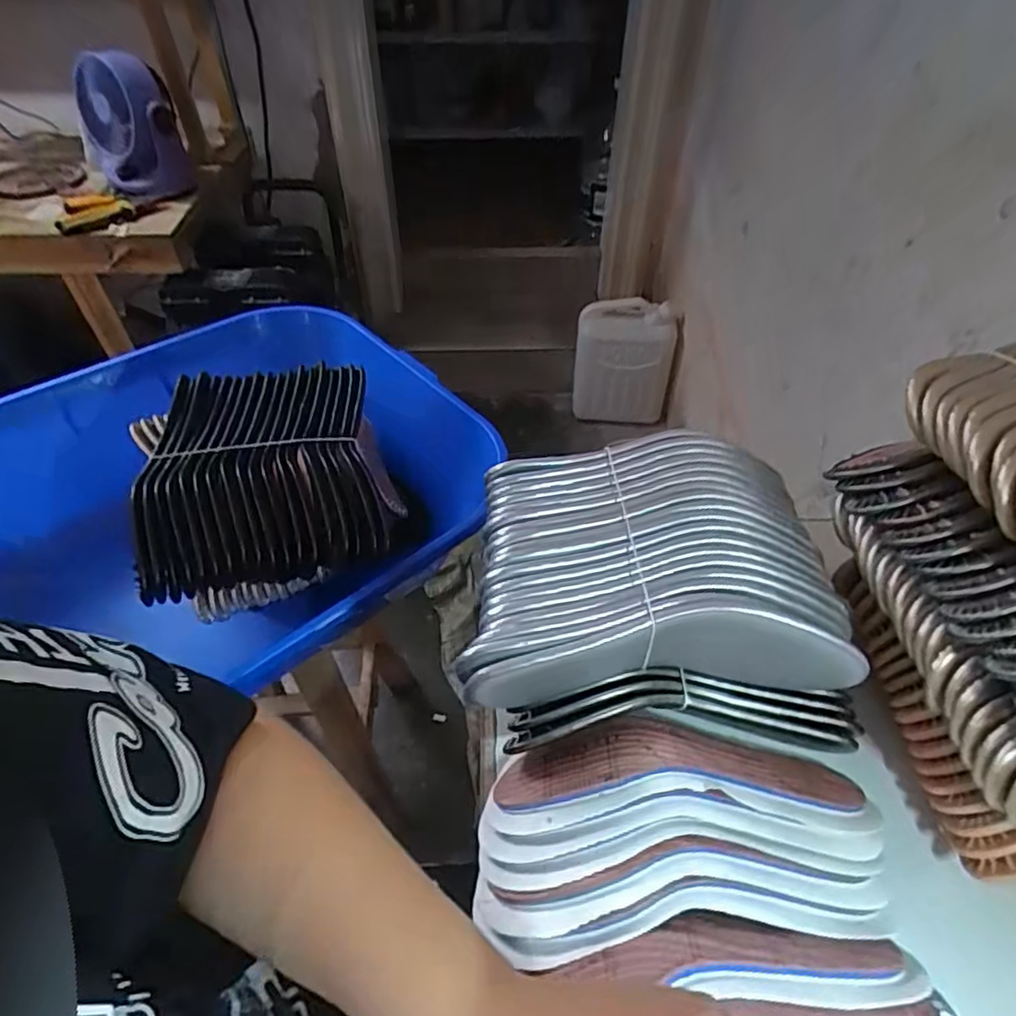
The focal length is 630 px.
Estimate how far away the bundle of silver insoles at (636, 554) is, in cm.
44.0
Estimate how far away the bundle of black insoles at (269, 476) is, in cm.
60.6
